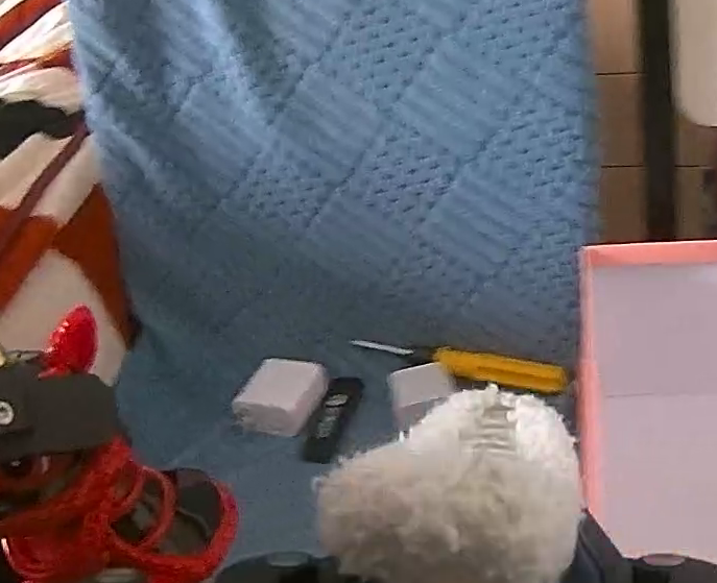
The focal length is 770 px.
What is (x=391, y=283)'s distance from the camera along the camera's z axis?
1.738 feet

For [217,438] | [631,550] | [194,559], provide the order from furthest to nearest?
[217,438] → [631,550] → [194,559]

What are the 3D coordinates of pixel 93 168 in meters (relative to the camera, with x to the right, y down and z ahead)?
(-0.215, -0.100, 0.588)

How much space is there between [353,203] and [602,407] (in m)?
0.214

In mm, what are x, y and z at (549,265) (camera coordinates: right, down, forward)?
(123, -18, 485)

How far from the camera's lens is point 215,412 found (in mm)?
553

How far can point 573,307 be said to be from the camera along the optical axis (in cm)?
49.3

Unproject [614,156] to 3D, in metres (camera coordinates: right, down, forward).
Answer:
(0.158, -0.086, 0.454)

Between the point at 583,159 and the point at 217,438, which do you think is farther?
the point at 217,438

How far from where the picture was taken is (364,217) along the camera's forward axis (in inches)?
20.15

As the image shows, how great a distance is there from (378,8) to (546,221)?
170 millimetres

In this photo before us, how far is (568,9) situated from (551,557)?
38.1 centimetres

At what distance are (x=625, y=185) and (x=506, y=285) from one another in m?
0.104

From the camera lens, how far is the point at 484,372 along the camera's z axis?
20.50 inches

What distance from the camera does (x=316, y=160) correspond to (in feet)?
1.645

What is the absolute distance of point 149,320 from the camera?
0.568 metres

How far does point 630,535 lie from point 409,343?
0.715 ft

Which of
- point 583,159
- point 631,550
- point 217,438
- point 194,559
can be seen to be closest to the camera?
point 194,559

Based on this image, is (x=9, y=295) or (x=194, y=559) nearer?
(x=194, y=559)

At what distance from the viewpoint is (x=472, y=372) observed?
52.4 cm

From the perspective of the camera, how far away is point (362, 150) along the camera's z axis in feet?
1.612

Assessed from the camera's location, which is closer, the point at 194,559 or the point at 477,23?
the point at 194,559

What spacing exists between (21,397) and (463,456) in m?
0.100
